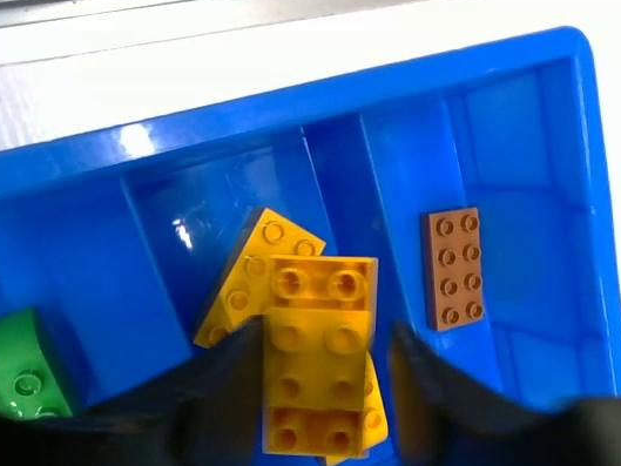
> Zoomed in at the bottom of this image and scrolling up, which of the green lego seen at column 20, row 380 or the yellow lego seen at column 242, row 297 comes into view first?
the green lego
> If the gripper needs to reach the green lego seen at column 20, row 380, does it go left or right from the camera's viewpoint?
left
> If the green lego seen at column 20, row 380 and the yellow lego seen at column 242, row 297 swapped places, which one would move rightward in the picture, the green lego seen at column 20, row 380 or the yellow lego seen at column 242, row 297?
the green lego
